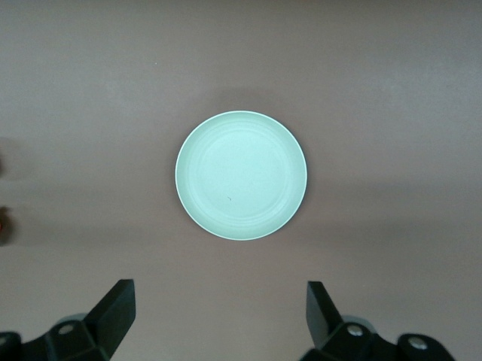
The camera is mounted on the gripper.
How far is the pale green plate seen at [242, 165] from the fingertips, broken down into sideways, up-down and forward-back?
Shift 13 millimetres to the right, 48 millimetres up and 359 millimetres forward.

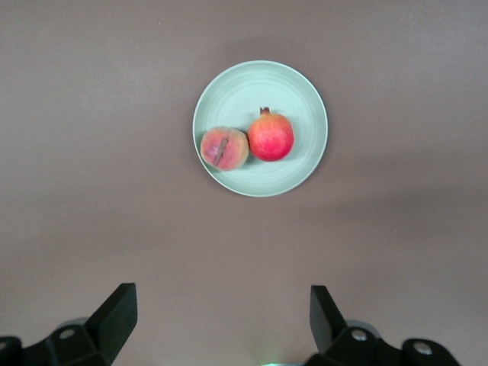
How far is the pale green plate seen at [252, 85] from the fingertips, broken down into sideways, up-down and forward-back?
Shift 24 millimetres to the right, 185 millimetres up and 355 millimetres forward.

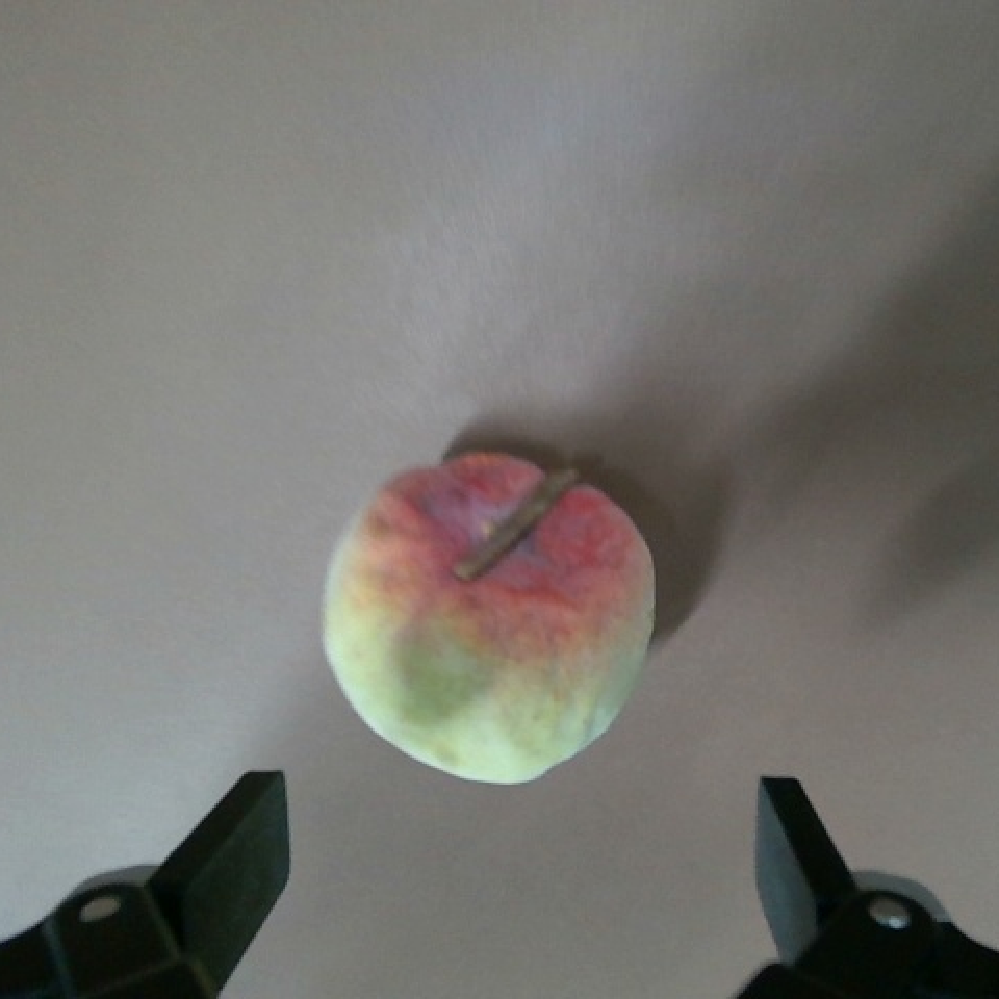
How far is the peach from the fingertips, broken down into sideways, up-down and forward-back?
Shift 8 millimetres to the left, 25 millimetres up and 3 millimetres forward.

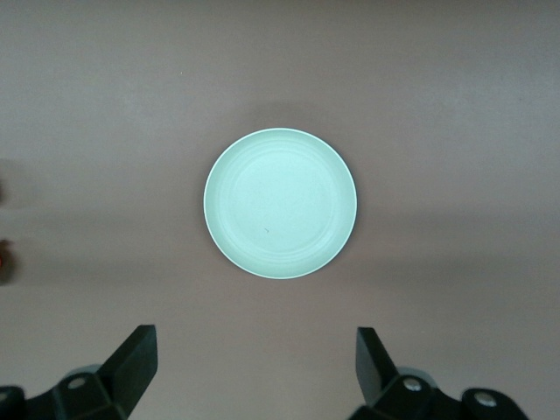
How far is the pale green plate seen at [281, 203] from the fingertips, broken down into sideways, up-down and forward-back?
Shift 13 millimetres to the right, 30 millimetres up and 360 millimetres forward.

